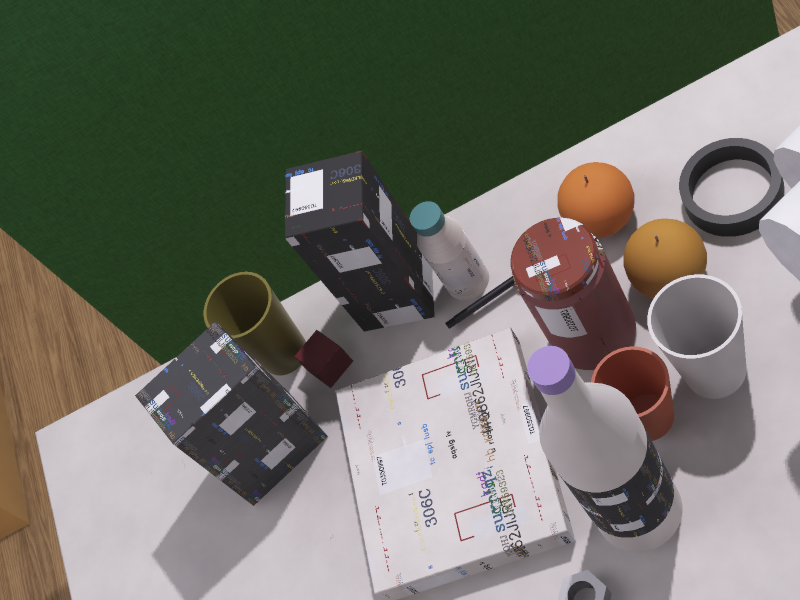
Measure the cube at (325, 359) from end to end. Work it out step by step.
True size ~ 4.7 cm
Edges: (305, 343), (342, 373)
Size in pixels = sqrt((342 - 305)**2 + (373 - 343)**2) = 48 px
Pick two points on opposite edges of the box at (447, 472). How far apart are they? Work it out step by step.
True size ~ 21.2 cm
Edges: (416, 361), (476, 573)
Size in pixels = sqrt((476 - 416)**2 + (573 - 361)**2) = 220 px
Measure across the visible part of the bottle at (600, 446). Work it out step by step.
True size ~ 7.4 cm
Edges: (559, 474), (640, 420)
Size in pixels = sqrt((640 - 559)**2 + (474 - 420)**2) = 97 px
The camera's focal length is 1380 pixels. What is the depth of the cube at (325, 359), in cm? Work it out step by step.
Depth = focal length * true size / size in pixels = 1380 * 4.7 / 48 = 135.1 cm
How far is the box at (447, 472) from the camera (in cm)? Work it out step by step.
Depth = focal length * true size / size in pixels = 1380 * 21.2 / 220 = 133.0 cm
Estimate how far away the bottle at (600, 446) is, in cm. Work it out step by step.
Depth = focal length * true size / size in pixels = 1380 * 7.4 / 97 = 105.3 cm
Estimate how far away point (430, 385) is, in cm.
129.5
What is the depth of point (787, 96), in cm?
134.0
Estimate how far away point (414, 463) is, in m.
1.263
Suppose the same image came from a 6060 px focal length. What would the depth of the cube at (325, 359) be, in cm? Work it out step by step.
Depth = focal length * true size / size in pixels = 6060 * 4.7 / 48 = 593.4 cm
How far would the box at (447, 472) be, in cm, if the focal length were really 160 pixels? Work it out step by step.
Depth = focal length * true size / size in pixels = 160 * 21.2 / 220 = 15.4 cm
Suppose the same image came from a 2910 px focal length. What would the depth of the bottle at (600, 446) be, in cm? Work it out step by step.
Depth = focal length * true size / size in pixels = 2910 * 7.4 / 97 = 222.0 cm
